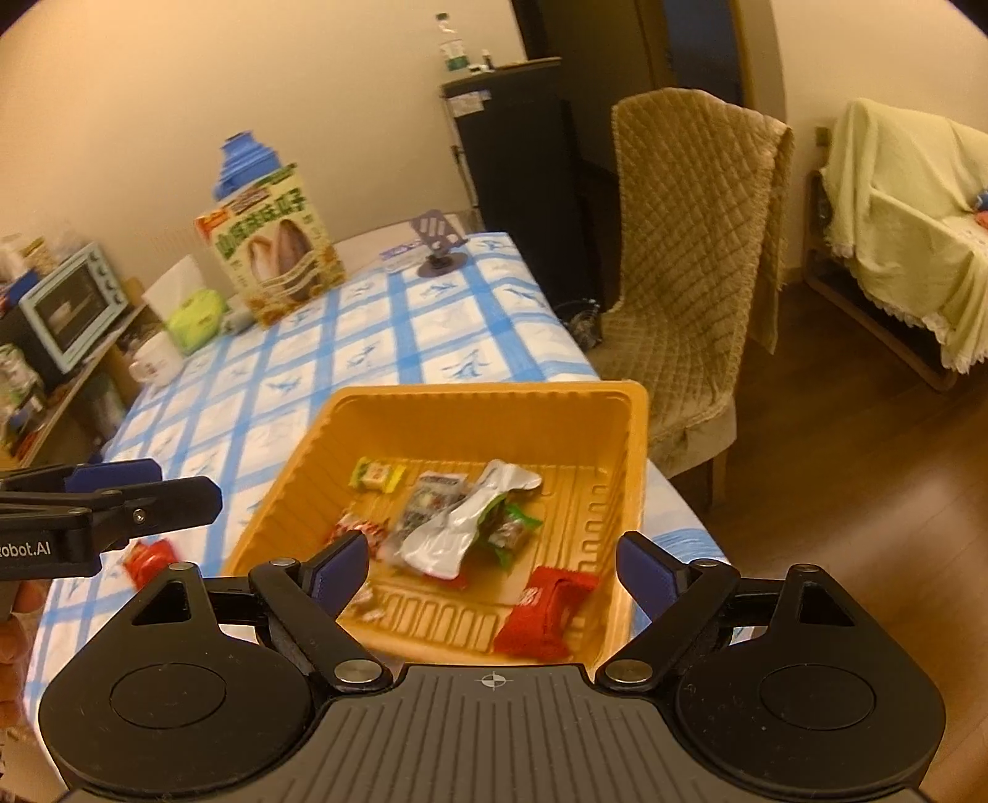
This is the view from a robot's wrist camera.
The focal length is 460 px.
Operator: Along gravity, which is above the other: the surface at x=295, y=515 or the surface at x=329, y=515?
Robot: surface at x=295, y=515
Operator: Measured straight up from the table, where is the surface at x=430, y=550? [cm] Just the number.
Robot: 3.1
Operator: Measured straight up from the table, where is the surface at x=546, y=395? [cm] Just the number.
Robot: 6.3
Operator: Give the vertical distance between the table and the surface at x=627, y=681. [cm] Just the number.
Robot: 21.9
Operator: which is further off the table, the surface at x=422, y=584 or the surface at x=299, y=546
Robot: surface at x=299, y=546
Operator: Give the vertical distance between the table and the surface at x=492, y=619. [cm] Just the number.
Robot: 0.0
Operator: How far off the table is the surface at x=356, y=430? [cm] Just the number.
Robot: 3.7
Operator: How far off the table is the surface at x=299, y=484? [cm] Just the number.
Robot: 5.4
